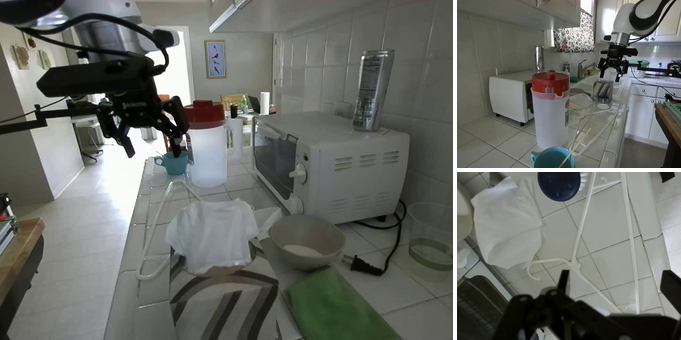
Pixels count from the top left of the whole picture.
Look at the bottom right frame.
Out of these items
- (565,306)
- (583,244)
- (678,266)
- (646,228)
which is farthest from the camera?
(678,266)

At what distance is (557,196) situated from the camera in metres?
0.24

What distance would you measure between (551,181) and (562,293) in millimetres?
167

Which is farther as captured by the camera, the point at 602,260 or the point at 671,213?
the point at 671,213

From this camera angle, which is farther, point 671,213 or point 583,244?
point 671,213

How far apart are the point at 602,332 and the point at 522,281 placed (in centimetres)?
38.5

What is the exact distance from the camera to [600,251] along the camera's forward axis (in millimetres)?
363

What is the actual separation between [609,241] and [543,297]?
0.848ft

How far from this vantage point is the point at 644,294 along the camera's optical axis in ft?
1.34

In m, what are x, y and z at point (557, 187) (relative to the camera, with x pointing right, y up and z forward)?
(-0.015, 0.091, 0.229)

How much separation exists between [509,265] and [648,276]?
0.31 meters

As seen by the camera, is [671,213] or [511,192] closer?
[511,192]

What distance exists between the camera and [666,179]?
96.8 cm

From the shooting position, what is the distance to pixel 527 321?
0.314ft

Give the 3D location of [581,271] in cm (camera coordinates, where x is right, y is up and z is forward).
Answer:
(2.9, -3.6, 39.7)

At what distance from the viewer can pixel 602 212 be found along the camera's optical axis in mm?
318

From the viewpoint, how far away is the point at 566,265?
15.50 inches

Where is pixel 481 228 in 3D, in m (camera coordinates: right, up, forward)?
(-0.150, 0.047, 0.308)

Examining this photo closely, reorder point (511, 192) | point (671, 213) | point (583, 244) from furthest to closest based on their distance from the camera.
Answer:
1. point (671, 213)
2. point (583, 244)
3. point (511, 192)

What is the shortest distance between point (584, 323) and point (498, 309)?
38.1 centimetres

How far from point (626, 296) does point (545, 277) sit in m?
0.21

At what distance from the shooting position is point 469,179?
31.6cm

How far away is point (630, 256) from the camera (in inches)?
14.17
